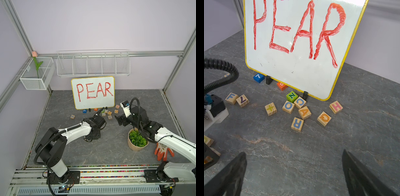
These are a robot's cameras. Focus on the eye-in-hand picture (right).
Q: How far left/right must the TCP travel to sit in line with the block at (305, 112)? Tell me briefly.
A: It comes to 33 millimeters to the right.
Q: Along the gripper's forward direction, how far do the fingertips have left to the block at (305, 112)? Tell me briefly.
A: About 223 millimeters.
